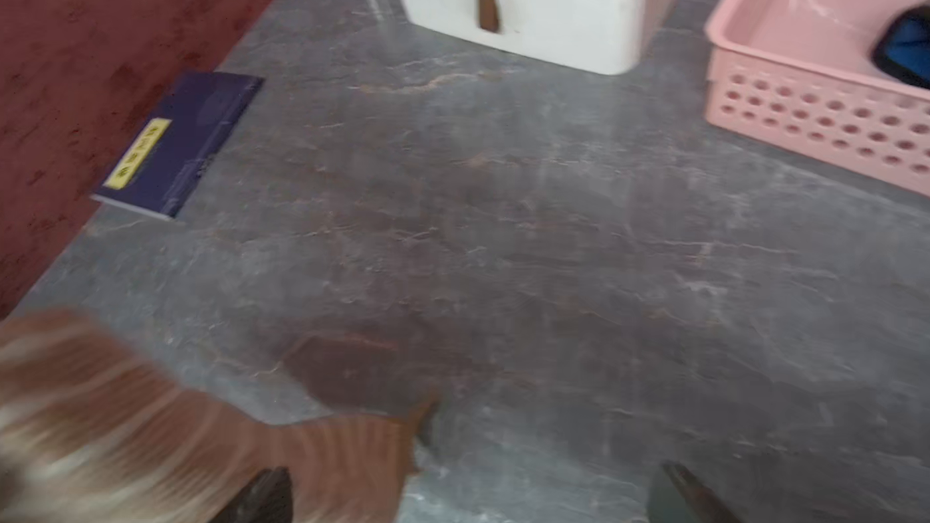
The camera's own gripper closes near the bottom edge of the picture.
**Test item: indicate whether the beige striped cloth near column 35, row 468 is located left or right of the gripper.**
left

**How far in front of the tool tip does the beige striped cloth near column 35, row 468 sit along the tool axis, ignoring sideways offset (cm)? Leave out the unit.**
0.8

